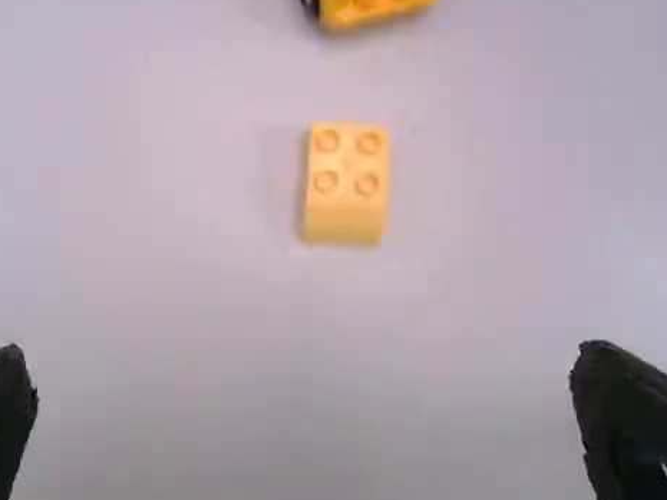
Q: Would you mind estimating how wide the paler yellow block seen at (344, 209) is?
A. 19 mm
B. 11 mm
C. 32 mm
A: C
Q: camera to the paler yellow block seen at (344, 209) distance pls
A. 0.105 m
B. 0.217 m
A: B
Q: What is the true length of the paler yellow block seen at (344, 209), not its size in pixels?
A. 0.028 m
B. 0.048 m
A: B
